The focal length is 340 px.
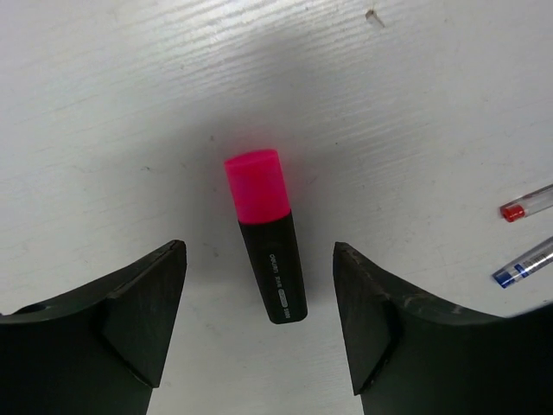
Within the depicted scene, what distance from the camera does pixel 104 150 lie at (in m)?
0.170

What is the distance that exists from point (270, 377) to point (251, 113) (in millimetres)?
184

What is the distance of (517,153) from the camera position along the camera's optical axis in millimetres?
169

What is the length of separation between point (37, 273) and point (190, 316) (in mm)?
96

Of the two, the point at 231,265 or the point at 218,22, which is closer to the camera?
the point at 218,22

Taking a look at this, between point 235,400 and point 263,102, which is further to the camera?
point 235,400

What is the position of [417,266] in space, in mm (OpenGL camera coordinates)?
(87, -33, -199)

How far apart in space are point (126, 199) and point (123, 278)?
93 mm

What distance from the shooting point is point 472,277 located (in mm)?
202

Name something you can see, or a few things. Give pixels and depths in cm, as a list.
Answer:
- pink-capped black highlighter (275,277): 18.5 cm

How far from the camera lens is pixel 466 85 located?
15.5 centimetres

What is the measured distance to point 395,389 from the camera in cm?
7.6

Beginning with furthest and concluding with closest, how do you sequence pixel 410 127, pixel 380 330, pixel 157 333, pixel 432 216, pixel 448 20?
pixel 432 216
pixel 410 127
pixel 448 20
pixel 157 333
pixel 380 330

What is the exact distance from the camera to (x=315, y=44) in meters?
0.148

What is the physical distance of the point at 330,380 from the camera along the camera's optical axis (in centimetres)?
24.4

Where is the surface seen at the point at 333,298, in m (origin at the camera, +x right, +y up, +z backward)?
(0.039, -0.055, -0.210)

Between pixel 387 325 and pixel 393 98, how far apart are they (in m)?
0.117

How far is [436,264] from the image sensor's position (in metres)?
0.199
